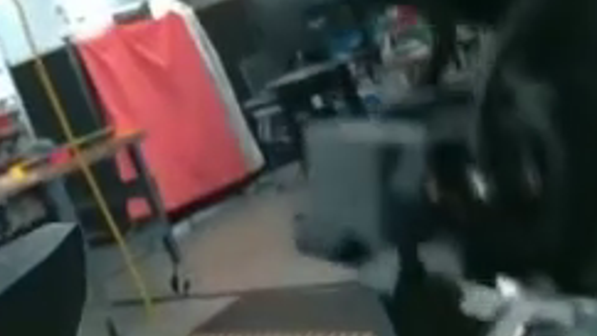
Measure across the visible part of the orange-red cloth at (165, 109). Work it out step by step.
Physical span: about 132.9 cm
Endpoints: (123, 25), (208, 195)
Span in pixels = sqrt((208 - 123)^2 + (195 - 25)^2) = 190 px
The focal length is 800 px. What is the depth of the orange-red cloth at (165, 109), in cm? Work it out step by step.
Depth = focal length * physical span / span in pixels = 800 * 132.9 / 190 = 559.6 cm
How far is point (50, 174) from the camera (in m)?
4.240
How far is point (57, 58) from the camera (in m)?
5.076
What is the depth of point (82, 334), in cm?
441.5
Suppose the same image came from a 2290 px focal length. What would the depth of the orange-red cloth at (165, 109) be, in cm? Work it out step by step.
Depth = focal length * physical span / span in pixels = 2290 * 132.9 / 190 = 1601.8 cm
